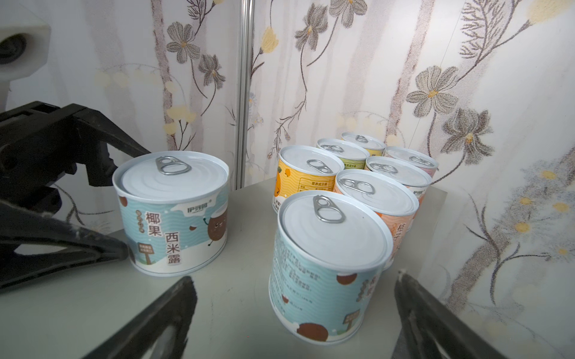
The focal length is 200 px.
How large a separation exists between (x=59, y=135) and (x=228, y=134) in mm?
687

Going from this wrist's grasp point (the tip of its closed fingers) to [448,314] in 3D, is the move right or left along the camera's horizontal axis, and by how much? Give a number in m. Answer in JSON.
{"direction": "right", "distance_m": 0.051}

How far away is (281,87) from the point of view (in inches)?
27.01

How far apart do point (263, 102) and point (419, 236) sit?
657mm

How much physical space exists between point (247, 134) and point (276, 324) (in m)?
0.78

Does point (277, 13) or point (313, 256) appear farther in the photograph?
point (277, 13)

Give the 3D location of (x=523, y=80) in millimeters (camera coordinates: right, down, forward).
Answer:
(391, -148, 347)

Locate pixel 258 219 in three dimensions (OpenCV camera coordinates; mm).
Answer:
(-40, 48, 221)

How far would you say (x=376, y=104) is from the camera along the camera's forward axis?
509mm

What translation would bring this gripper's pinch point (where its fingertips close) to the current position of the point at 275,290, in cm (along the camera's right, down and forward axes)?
(-1.3, 2.5, 4.4)

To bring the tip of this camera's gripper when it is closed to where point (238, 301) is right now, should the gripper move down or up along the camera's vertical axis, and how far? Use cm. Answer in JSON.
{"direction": "down", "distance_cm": 3.4}

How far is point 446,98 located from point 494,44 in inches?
4.00

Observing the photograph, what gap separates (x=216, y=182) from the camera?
0.484ft

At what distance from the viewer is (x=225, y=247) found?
181 mm

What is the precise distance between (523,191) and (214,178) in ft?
1.74

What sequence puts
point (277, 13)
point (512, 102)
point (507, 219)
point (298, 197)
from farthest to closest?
point (277, 13)
point (507, 219)
point (512, 102)
point (298, 197)

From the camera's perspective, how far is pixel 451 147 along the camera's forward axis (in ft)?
1.41

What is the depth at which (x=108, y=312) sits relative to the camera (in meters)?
0.12

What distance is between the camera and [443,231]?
46.9 centimetres

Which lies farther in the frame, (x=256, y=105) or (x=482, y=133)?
(x=256, y=105)

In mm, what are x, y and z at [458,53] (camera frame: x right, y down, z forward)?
(317, -215, 393)

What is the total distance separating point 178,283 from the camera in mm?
89

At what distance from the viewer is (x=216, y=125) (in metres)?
0.77

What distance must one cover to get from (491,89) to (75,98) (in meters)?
0.89

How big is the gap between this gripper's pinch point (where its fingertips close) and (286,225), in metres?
0.04

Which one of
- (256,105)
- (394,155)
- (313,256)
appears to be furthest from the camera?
(256,105)

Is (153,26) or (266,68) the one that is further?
(266,68)
